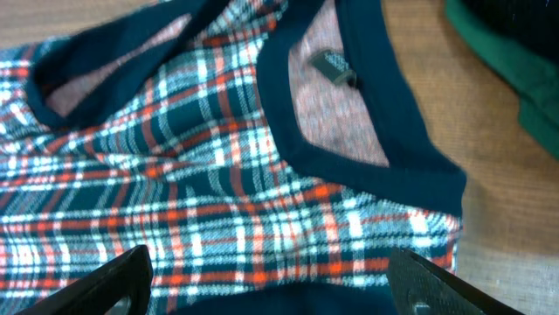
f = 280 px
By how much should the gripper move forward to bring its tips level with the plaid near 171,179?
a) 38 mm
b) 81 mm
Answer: b
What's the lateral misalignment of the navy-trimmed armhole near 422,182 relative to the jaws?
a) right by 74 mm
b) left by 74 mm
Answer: a
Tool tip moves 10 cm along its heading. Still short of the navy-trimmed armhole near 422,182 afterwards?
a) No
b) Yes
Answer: a
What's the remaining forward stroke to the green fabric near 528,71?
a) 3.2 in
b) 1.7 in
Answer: a
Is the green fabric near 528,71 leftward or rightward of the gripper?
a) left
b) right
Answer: b
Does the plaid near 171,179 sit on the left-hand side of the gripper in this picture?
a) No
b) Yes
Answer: b
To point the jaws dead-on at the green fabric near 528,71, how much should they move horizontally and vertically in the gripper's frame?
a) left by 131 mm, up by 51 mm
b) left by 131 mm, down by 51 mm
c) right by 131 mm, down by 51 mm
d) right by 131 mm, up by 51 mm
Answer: d
